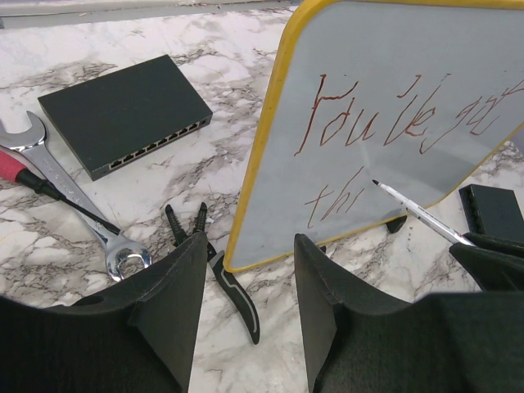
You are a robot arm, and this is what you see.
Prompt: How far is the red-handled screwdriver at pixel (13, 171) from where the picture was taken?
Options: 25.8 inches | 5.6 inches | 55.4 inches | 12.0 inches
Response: 12.0 inches

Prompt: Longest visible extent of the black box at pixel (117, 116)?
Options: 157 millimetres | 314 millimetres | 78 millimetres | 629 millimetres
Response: 157 millimetres

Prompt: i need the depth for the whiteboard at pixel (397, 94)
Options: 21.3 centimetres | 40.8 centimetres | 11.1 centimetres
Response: 21.3 centimetres

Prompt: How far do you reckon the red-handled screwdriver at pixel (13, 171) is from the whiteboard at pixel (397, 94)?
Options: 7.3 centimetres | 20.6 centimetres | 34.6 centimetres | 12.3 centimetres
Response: 34.6 centimetres

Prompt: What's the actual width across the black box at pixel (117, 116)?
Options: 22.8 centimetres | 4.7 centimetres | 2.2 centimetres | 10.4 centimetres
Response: 10.4 centimetres

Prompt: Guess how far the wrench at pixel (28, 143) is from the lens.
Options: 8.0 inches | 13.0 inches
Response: 13.0 inches

